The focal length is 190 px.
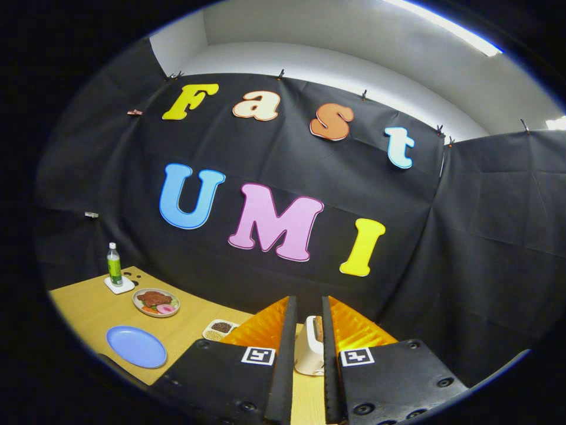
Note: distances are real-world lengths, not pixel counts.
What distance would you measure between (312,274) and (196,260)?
54.7 centimetres

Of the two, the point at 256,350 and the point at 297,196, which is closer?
the point at 256,350

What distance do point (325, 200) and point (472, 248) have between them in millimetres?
709

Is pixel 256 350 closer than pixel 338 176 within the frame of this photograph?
Yes

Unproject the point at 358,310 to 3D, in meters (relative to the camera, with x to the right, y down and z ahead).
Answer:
(0.373, 0.590, 0.830)

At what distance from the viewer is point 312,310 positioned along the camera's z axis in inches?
32.51

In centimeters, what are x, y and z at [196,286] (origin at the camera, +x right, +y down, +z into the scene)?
(-44.4, 40.3, 82.1)

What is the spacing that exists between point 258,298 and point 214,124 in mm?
958

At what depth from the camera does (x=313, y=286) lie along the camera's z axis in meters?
0.822

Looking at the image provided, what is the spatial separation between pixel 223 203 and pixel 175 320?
0.590 metres

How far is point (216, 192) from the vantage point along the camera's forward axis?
0.807 m

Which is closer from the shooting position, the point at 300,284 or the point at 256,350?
the point at 256,350

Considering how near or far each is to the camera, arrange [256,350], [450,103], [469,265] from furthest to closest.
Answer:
1. [450,103]
2. [469,265]
3. [256,350]

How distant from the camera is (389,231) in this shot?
0.809 meters

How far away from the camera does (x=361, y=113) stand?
0.783 m

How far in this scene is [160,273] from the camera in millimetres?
826

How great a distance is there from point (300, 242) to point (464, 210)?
2.596 feet

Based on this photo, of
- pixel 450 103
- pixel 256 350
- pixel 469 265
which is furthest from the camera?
pixel 450 103

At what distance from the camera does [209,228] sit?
2.669 ft

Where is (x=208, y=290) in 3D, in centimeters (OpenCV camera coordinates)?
(-37.6, 41.8, 82.1)

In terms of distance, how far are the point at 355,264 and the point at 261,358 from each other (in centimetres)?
86.0

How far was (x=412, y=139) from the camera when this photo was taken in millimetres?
777

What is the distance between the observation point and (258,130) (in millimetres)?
793
